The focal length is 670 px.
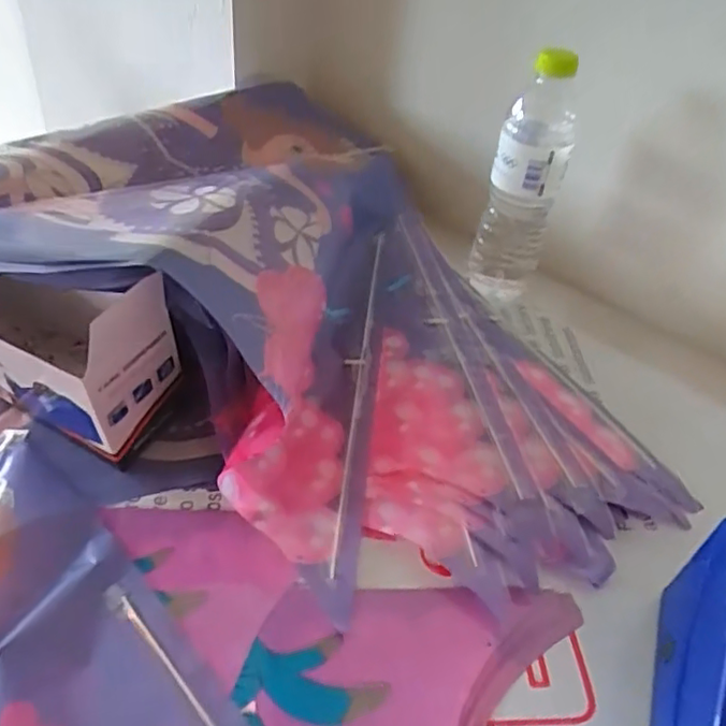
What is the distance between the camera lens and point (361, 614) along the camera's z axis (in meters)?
0.415

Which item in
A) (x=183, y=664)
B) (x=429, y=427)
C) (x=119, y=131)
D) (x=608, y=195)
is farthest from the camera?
(x=608, y=195)

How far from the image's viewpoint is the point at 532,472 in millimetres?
480

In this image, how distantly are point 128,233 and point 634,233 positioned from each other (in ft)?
1.508

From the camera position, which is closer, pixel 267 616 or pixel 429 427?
pixel 267 616

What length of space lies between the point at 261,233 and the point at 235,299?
83 millimetres

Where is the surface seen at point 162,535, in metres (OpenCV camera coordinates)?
(-0.134, 0.115, 0.451)

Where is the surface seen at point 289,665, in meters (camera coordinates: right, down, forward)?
(-0.043, 0.176, 0.391)

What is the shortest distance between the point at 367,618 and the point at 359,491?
9.1 cm

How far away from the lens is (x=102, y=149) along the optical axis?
1.788 ft

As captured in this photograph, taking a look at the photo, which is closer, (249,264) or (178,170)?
(249,264)

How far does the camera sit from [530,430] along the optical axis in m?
0.510

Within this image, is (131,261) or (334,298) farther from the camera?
(334,298)

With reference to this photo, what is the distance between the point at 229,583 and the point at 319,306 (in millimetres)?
206

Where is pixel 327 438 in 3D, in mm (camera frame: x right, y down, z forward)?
(-27, 57, 508)

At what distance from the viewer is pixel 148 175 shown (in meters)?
0.547

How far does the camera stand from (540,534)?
1.472 feet

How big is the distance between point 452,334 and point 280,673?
0.301 meters

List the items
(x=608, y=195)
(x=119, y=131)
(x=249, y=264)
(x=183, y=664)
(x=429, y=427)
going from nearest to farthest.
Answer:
(x=183, y=664) → (x=249, y=264) → (x=429, y=427) → (x=119, y=131) → (x=608, y=195)

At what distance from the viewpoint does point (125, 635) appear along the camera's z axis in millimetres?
398

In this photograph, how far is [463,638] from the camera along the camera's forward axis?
41.0 cm

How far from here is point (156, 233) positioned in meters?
0.433

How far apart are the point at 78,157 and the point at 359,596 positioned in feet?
1.285
